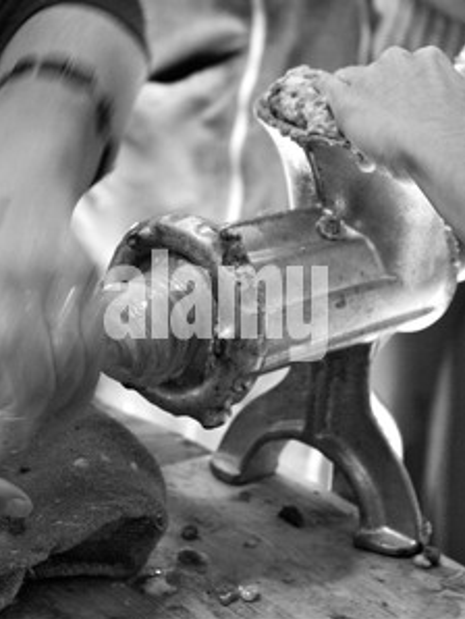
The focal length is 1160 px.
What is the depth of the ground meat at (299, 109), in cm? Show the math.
Opposite edges: (265, 94), (346, 141)
Physical span ≈ 7.6 cm
Apparent span = √((346 - 265)² + (141 - 94)²) = 94 px
Depth = focal length × physical span / apparent span = 1160 × 7.6 / 94 = 93.8 cm
